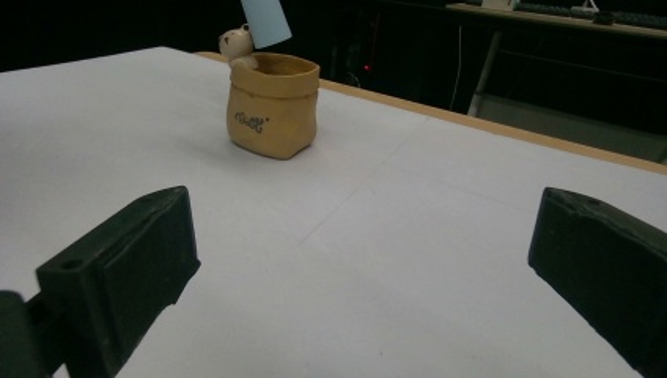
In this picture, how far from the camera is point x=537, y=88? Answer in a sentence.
Along the camera's viewing axis, point x=537, y=88 is 147.7 centimetres out.

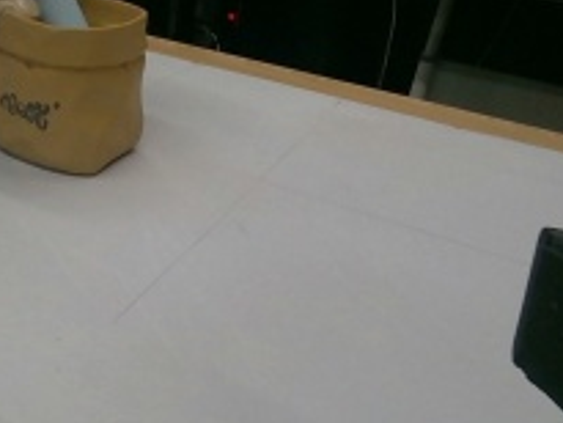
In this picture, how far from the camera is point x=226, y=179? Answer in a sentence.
Along the camera's viewing axis, point x=226, y=179 is 31.9 centimetres out.

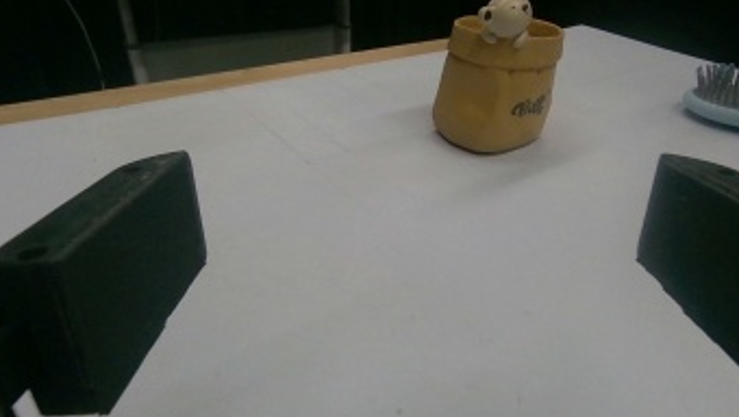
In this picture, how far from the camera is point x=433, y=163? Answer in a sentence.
Along the camera's viewing axis, point x=433, y=163 is 30.7 centimetres out.

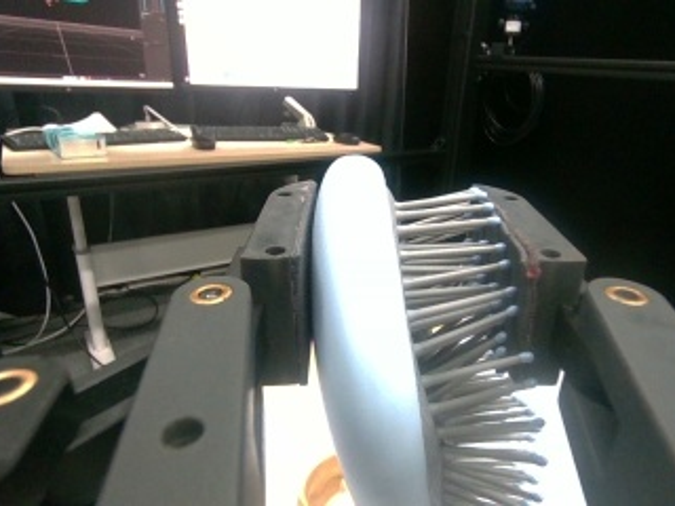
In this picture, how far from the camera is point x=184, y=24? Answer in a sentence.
Along the camera's viewing axis, point x=184, y=24 is 145.7 centimetres out.

